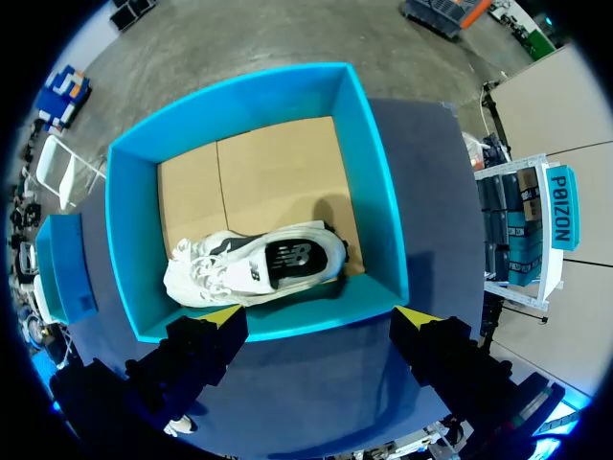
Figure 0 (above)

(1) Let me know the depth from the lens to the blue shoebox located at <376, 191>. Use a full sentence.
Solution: The z-distance from the camera to the blue shoebox located at <376, 191> is 8.7 inches.
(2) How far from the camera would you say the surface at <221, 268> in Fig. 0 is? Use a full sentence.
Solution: The surface at <221, 268> in Fig. 0 appears at a camera distance of 8.9 inches.
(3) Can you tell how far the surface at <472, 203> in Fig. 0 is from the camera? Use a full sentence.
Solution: Judging by eye, the surface at <472, 203> in Fig. 0 is 14.1 inches from the camera.
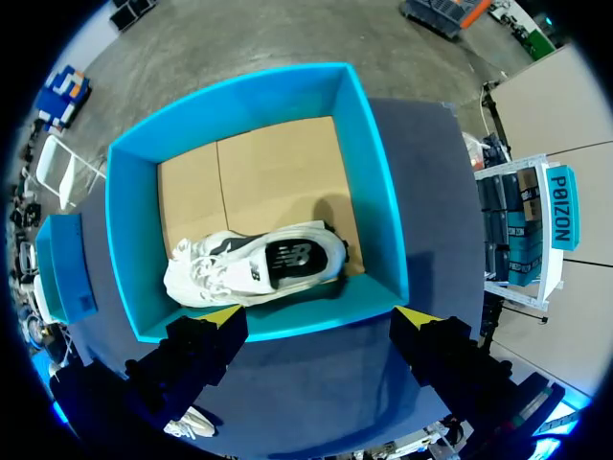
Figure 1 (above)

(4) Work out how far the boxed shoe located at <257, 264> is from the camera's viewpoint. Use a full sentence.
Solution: Relative to the camera, the boxed shoe located at <257, 264> sits at a depth of 8.5 inches.
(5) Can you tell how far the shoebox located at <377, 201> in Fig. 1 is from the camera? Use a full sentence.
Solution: The range from the camera to the shoebox located at <377, 201> in Fig. 1 is 8.8 inches.
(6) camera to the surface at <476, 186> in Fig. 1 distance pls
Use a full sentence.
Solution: Measured from the camera, the surface at <476, 186> in Fig. 1 is 14.1 inches away.
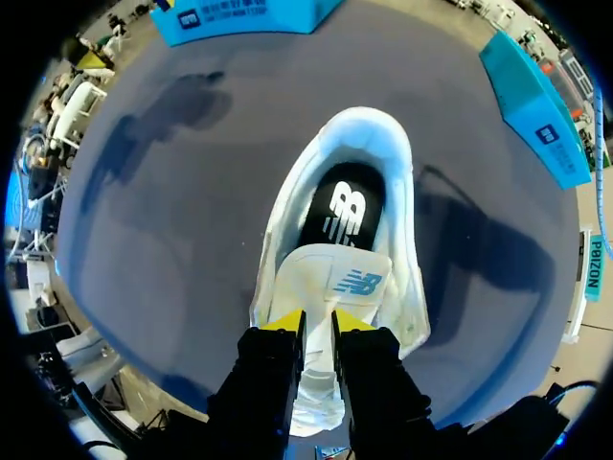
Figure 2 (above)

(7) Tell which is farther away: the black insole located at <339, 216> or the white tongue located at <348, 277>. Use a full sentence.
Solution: Between the black insole located at <339, 216> and the white tongue located at <348, 277>, the more distant from the lens is the black insole.
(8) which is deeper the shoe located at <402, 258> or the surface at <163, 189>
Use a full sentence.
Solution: Ranking the shoe located at <402, 258> and the surface at <163, 189> by depth, the farther comes out as the surface at <163, 189>.
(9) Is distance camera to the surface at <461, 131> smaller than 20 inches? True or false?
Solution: true
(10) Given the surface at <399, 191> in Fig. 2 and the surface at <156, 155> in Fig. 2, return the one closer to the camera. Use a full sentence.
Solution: Weighing the surface at <399, 191> in Fig. 2 against the surface at <156, 155> in Fig. 2 for camera distance, the nearer is the surface at <399, 191> in Fig. 2.
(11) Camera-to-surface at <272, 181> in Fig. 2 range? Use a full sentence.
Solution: The depth of the surface at <272, 181> in Fig. 2 is 7.8 inches.
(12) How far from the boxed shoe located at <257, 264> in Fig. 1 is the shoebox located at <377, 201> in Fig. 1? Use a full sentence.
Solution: The estimated distance from the boxed shoe located at <257, 264> in Fig. 1 to the shoebox located at <377, 201> in Fig. 1 is 6.0 inches.
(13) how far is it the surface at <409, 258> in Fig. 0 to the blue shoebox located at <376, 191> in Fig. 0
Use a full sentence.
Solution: The surface at <409, 258> in Fig. 0 and the blue shoebox located at <376, 191> in Fig. 0 are 7.4 inches apart.
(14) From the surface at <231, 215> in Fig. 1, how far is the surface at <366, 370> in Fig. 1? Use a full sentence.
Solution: A string stretched from the surface at <231, 215> in Fig. 1 to the surface at <366, 370> in Fig. 1 would measure 15.8 inches.
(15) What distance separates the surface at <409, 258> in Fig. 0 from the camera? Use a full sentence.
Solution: The surface at <409, 258> in Fig. 0 appears at a camera distance of 13.7 inches.
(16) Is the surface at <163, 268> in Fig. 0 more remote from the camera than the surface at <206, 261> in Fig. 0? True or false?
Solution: true
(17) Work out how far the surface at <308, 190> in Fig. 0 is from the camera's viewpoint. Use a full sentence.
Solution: The surface at <308, 190> in Fig. 0 has a depth from the camera of 12.7 inches.
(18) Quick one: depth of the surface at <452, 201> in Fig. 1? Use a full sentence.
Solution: The camera depth at the surface at <452, 201> in Fig. 1 is 13.9 inches.
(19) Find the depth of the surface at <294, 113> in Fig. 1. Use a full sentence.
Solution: The surface at <294, 113> in Fig. 1 lies at roughly 11.3 inches from the camera.
